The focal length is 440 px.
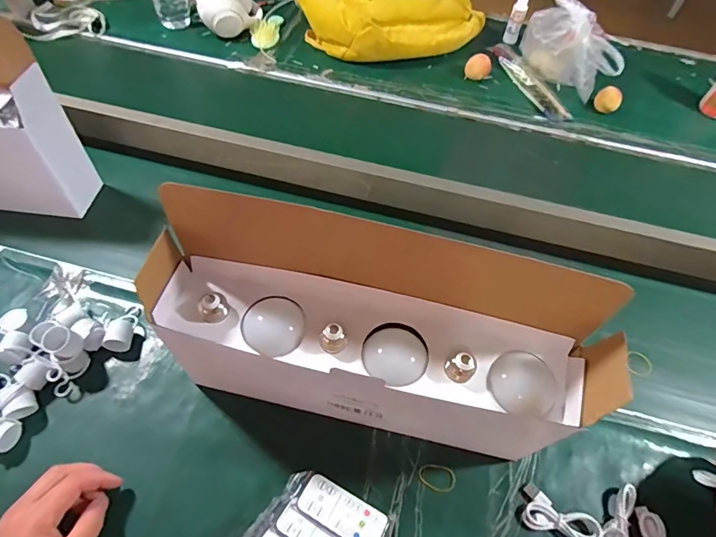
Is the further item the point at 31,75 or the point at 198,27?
the point at 198,27

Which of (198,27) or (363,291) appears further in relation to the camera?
(198,27)

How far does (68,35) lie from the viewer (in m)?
0.899

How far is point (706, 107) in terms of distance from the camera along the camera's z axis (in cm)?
88.3

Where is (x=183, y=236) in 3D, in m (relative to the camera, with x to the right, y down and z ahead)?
(-0.158, -0.029, 0.401)

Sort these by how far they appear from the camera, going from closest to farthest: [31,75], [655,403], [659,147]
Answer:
[31,75]
[655,403]
[659,147]

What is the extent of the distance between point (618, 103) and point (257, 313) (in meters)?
0.811

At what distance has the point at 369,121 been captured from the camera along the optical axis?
0.869 meters

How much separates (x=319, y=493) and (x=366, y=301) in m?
0.194

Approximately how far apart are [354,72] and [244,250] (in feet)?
1.915

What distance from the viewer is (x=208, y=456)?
1.499 feet

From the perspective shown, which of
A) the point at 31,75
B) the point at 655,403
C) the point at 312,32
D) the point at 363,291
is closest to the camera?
the point at 363,291

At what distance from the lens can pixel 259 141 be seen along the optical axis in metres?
0.613

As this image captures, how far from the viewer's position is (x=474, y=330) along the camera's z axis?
1.331 feet

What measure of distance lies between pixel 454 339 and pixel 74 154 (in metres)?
0.566

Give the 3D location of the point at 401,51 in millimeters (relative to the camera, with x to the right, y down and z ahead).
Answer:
(87, -435, 886)

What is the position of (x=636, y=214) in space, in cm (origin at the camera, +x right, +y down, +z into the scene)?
(52.2, -10.1, 82.6)

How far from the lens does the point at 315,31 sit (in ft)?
2.936

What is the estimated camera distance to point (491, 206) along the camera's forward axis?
67.0 centimetres

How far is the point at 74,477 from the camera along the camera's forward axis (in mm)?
403

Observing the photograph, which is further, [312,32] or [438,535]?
[312,32]

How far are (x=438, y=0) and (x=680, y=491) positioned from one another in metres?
0.921

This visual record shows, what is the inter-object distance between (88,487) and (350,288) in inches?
11.84
